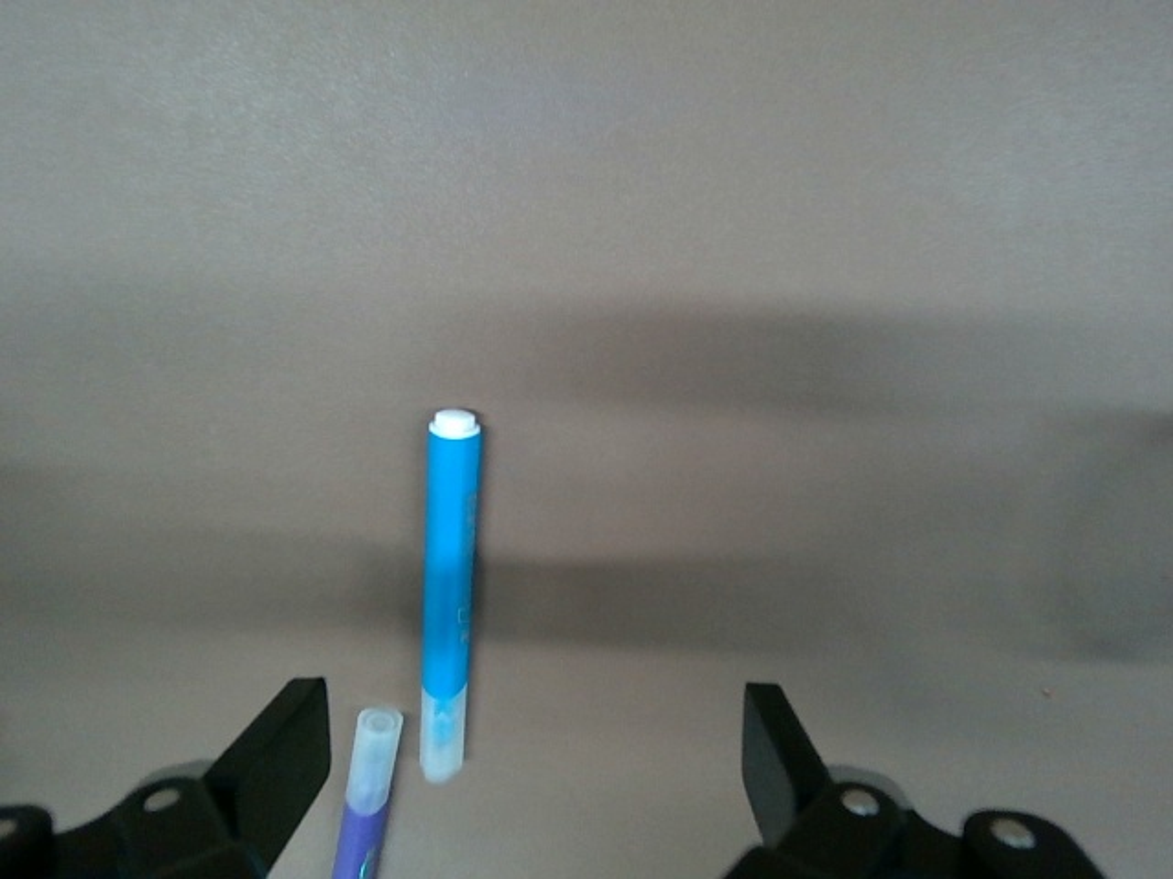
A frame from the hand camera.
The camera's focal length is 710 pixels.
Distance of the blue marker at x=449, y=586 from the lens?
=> ~22.5 cm
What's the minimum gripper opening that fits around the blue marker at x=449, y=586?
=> ~1.6 cm
